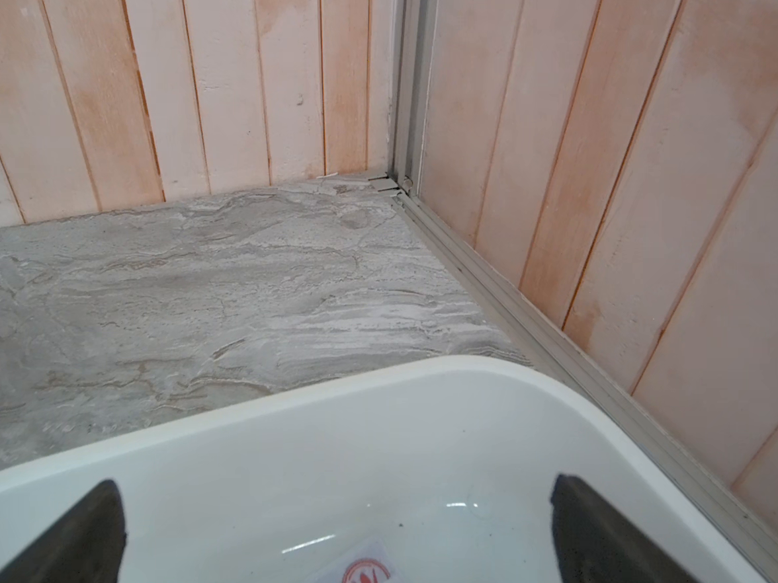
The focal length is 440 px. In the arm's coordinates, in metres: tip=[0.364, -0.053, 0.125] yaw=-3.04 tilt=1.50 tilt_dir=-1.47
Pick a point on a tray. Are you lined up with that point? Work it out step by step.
Tray: at (283, 430)
Spot straight below the gripper: below the image
Offset right in the image ≈ -0.029 m
Offset up in the image ≈ 0.058 m
Image right, in the arm's axes = (cos(yaw), sin(yaw)) = (cos(-3.04), sin(-3.04)) = (-0.995, -0.101)
Image up, in the arm's axes = (-sin(yaw), cos(yaw)) = (0.101, -0.995)
Move = offset right × image right + offset up × image up = -0.029 × (-0.995, -0.101) + 0.058 × (0.101, -0.995) = (0.035, -0.055) m
Goal = tip + move = (0.364, -0.053) + (0.035, -0.055) = (0.399, -0.108) m
Distance to move = √(0.035² + (-0.055)²) = 0.065 m
Lined up (within 0.02 m)? 0.065 ≥ 0.02, so no
